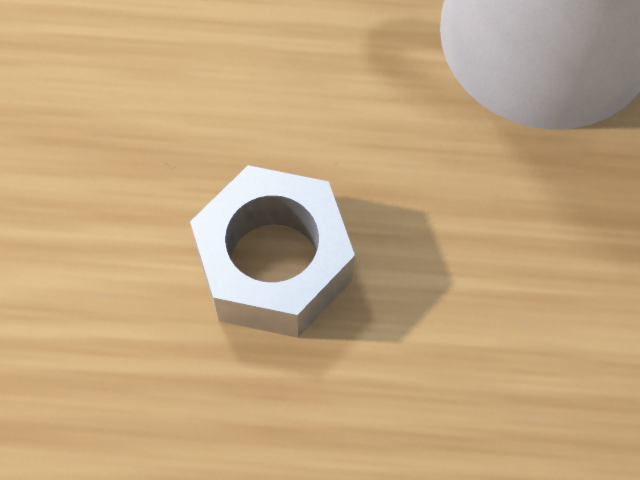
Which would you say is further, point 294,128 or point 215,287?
point 294,128

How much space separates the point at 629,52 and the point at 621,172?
0.044m

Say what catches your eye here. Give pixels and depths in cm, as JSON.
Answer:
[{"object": "nut", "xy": [273, 207], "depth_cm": 32.2}]

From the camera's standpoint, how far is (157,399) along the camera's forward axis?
0.315 metres

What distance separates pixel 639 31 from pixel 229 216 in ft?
0.380

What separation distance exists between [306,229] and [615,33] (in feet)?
0.318

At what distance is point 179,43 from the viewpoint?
355 mm

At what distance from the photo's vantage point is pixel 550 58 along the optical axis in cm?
31.0

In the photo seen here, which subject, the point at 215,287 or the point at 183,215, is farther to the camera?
the point at 183,215

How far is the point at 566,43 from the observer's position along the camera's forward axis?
302 millimetres

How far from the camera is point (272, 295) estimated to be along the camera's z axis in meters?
0.304

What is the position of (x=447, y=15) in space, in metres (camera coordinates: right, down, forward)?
(0.037, -0.065, 0.341)

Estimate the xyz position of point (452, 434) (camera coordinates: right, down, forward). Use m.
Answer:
(0.035, 0.051, 0.312)

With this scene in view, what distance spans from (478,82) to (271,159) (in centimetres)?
6.4

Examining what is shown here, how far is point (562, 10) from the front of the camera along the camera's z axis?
0.951ft

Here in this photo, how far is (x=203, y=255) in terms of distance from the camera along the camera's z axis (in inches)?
12.13

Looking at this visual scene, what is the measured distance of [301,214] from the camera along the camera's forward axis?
0.320 m
